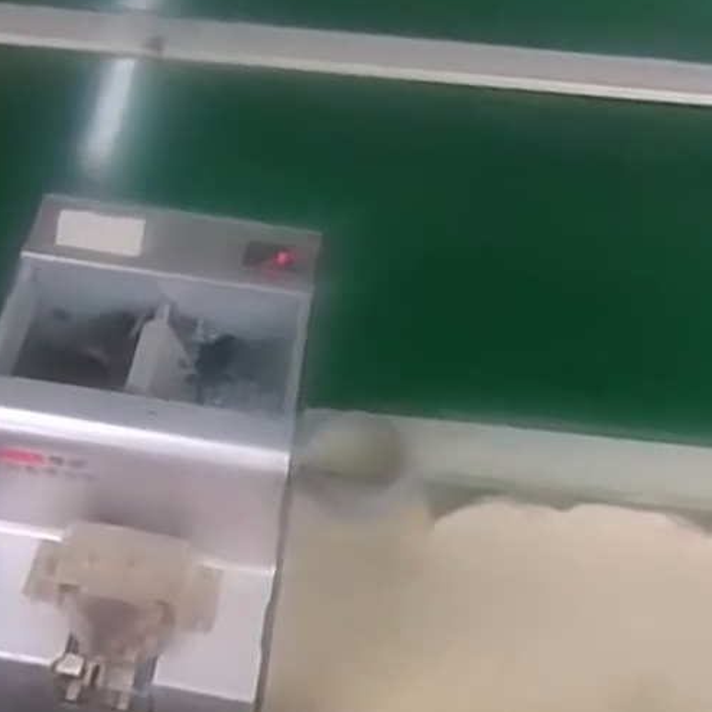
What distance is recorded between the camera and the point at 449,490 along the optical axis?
551 millimetres

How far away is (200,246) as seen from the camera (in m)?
0.452

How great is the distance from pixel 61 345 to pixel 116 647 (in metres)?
0.134

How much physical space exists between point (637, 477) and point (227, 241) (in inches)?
9.84

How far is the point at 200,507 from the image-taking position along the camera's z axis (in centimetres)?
43.6

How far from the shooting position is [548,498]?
55.8 centimetres

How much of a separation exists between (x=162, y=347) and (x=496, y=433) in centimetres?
21.3

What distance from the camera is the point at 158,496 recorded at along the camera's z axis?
432mm

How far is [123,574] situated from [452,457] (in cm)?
21.1

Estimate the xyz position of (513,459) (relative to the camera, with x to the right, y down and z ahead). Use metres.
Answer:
(0.077, 0.051, 0.572)

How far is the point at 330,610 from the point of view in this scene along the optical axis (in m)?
0.507

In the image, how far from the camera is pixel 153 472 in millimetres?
428

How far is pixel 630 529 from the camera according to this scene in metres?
0.555

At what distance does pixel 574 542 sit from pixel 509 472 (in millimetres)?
45

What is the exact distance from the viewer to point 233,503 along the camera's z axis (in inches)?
17.26

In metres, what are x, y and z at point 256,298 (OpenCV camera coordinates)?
(-0.042, -0.024, 0.458)

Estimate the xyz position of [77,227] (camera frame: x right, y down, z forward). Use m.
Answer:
(-0.113, -0.052, 0.441)

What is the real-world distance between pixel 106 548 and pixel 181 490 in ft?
0.132
